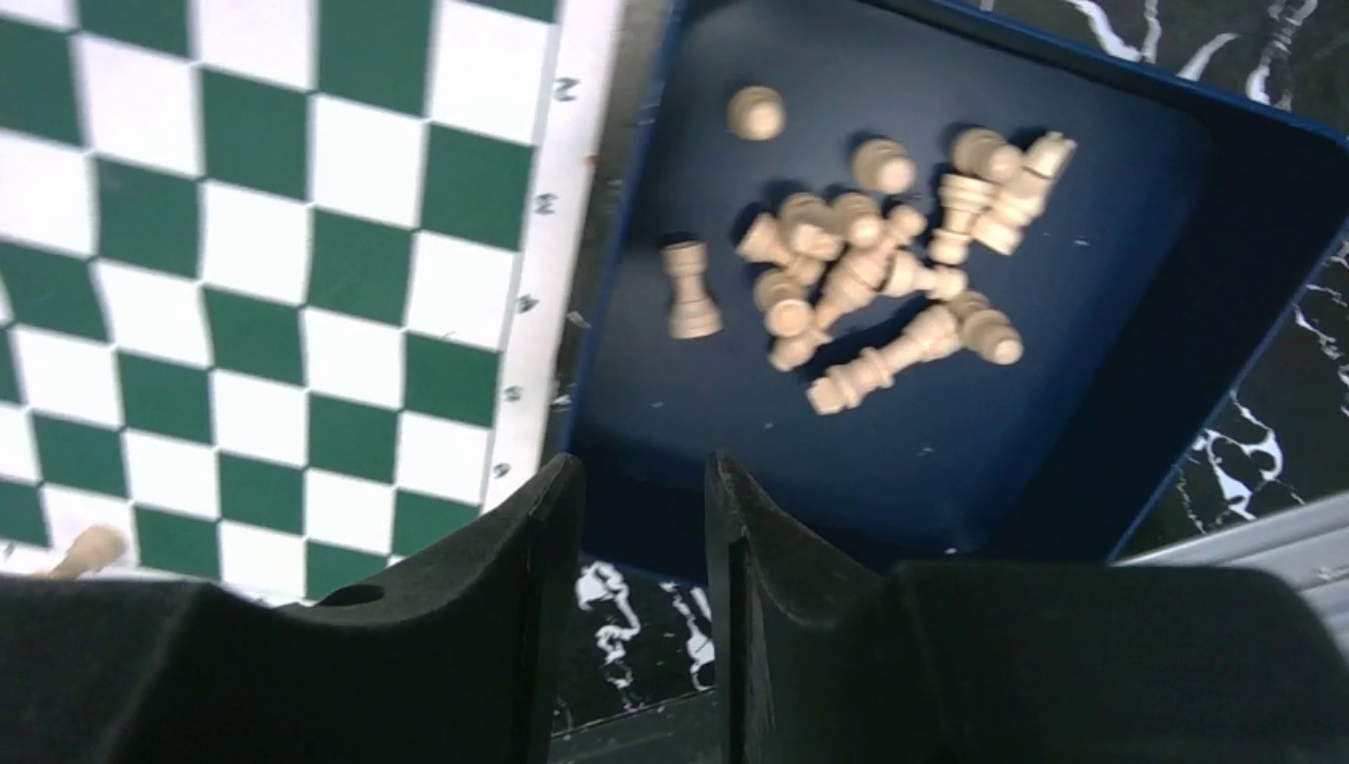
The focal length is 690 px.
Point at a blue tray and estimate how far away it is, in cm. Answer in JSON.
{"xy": [990, 460], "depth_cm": 27.3}
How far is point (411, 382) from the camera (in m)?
0.27
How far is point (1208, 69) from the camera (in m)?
0.21
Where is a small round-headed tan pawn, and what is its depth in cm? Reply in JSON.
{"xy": [883, 163], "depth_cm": 20.2}
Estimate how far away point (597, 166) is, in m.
0.23
